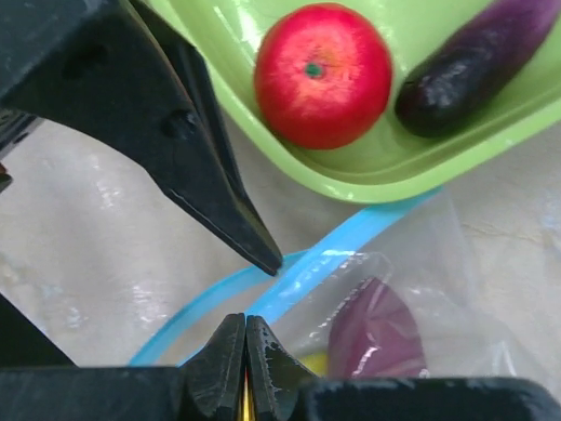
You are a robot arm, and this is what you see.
distance camera the point at column 131, row 66
(in metres)

about 0.076 meters

distance camera the point at column 138, row 324
(in metres)

about 0.294 meters

distance camera the point at column 77, row 332
(in metres)

about 0.295 meters

distance camera the point at column 330, row 68
(in metres)

about 0.228 meters

distance camera the point at column 14, row 364
(in metres)

about 0.152 meters

